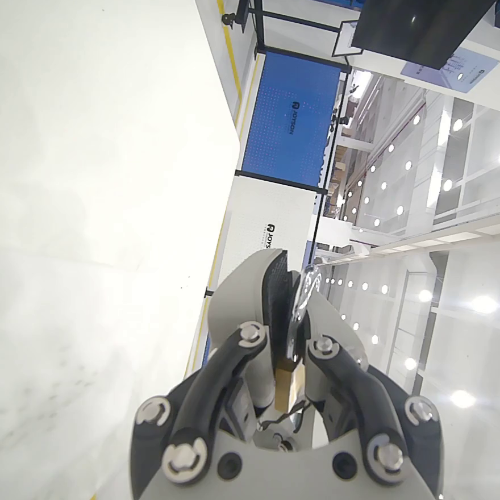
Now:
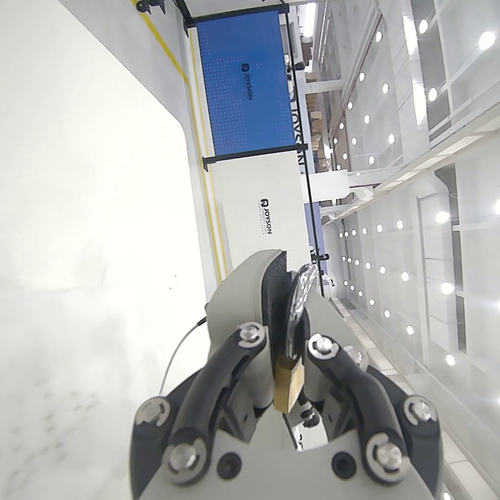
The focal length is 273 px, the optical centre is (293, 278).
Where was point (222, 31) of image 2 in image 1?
[287, 67]
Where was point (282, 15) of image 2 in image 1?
[343, 74]
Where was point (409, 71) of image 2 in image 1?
[434, 158]
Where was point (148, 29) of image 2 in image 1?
[224, 40]
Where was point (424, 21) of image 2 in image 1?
[459, 121]
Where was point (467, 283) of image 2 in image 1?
[430, 365]
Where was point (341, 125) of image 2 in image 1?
[359, 183]
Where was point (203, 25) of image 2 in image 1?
[271, 55]
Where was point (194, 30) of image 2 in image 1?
[263, 56]
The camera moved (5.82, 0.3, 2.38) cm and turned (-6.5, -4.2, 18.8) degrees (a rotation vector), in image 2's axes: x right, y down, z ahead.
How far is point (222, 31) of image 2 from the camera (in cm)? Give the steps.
In image 1: (287, 67)
Lens distortion: too large to triangulate
Depth ≈ 280.2 cm
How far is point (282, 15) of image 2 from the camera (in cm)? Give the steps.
In image 1: (343, 74)
Lens distortion: too large to triangulate
Depth ≈ 282.3 cm
